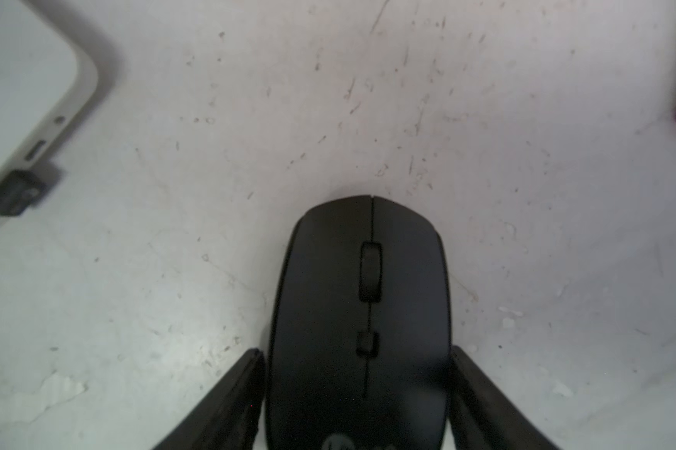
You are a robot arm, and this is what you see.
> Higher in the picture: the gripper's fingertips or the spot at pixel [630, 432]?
The gripper's fingertips are higher in the picture.
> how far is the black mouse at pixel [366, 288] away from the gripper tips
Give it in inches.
The gap is 1.3 in.
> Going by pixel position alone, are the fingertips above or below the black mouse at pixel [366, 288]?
In the photo, the fingertips are below the black mouse at pixel [366, 288].
